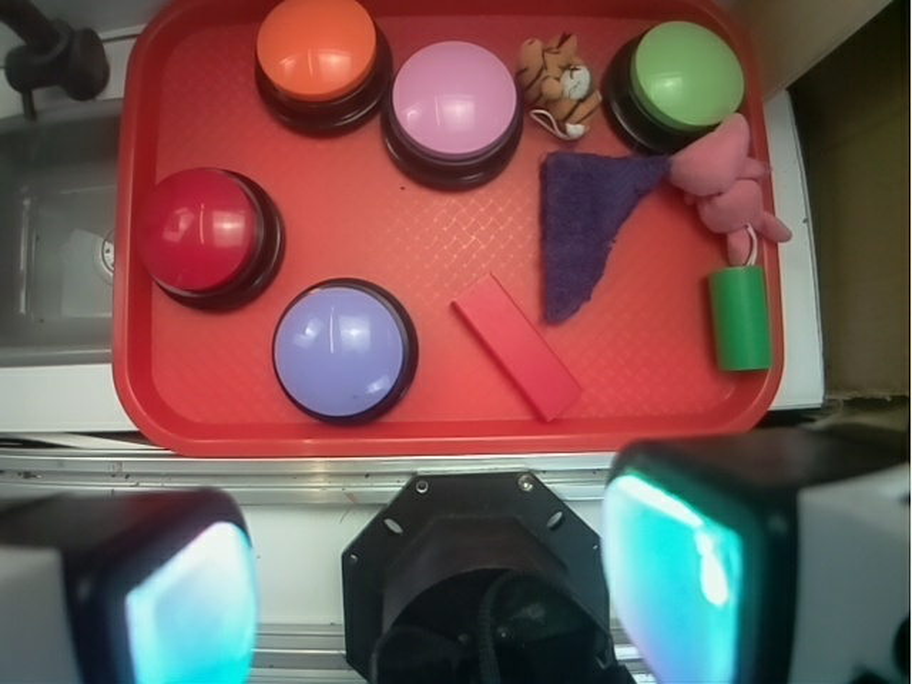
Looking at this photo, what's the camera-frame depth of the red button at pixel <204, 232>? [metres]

0.252 m

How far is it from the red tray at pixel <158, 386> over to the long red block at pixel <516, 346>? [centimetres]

21.9 cm

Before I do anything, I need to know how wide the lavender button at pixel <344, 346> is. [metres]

0.079 m

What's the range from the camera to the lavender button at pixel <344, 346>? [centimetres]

24.9 cm

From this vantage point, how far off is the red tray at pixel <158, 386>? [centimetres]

28.3 cm

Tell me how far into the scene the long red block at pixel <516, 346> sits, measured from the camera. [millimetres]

271 mm

